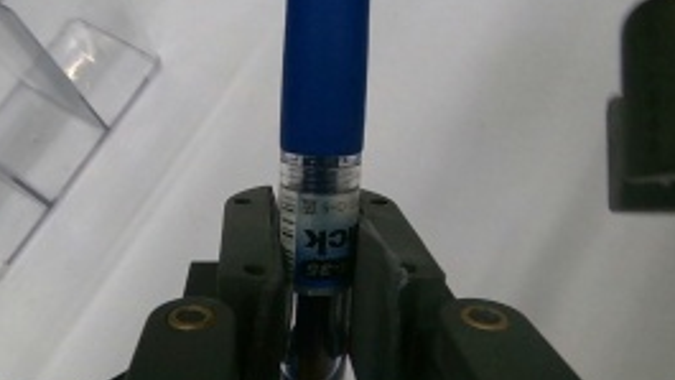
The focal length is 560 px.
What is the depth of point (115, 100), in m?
0.24
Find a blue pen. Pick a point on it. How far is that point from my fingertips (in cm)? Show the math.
Where the fingertips would meet: pixel (317, 239), depth ~ 11.2 cm
Blue pen: pixel (324, 57), depth ~ 8.8 cm
Forward = object depth - fingertip depth = 8.8 - 11.2 = -2.4 cm
Right of the fingertips ~ -0.1 cm
Down from the fingertips ~ -2.9 cm
Distance = sqrt(forward**2 + right**2 + down**2) = sqrt((-2.4)**2 + (-0.1)**2 + (-2.9)**2) = 3.8 cm
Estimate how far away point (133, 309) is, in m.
0.22
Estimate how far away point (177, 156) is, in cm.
24.0
